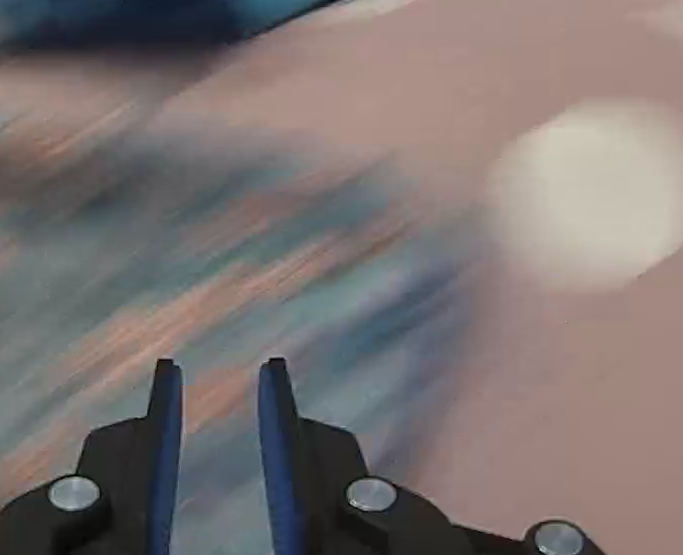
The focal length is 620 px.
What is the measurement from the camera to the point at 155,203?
0.226m

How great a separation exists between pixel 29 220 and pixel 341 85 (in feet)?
0.466

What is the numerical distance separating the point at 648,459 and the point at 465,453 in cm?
5.2

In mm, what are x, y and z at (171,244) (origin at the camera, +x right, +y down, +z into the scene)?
(-60, -11, 214)

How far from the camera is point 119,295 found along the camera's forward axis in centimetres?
20.5

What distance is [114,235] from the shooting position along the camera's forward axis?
22.0cm

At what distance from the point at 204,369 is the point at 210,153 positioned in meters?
0.094

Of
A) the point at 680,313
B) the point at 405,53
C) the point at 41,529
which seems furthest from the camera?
the point at 405,53

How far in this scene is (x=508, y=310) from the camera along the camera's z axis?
180mm

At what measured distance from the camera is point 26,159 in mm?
255

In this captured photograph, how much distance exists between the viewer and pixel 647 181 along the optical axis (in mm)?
193

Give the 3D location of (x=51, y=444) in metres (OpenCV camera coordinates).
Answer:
(-0.089, 0.055, 0.175)

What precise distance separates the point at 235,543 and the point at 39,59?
0.948ft

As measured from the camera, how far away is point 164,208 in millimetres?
224

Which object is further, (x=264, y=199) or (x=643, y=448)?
(x=264, y=199)

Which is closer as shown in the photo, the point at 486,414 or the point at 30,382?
the point at 486,414

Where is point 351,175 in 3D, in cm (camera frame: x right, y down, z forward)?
(0.4, -3.6, 21.8)

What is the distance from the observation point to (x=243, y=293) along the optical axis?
0.197m

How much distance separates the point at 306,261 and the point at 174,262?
0.047m

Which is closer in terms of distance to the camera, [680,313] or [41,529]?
[41,529]

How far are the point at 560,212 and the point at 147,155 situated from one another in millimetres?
162

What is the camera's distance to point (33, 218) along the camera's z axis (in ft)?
0.764

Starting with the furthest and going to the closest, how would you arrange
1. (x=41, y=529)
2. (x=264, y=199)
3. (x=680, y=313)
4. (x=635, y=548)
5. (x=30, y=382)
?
(x=264, y=199) > (x=30, y=382) > (x=680, y=313) > (x=635, y=548) > (x=41, y=529)
